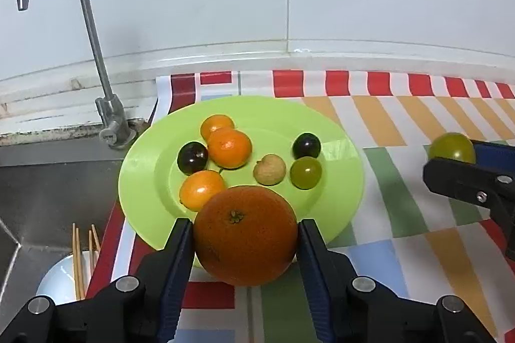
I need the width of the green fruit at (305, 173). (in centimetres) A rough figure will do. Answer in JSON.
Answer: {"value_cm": 3}
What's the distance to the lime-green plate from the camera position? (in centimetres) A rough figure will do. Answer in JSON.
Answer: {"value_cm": 27}
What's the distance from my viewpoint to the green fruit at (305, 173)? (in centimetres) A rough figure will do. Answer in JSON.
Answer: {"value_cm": 25}
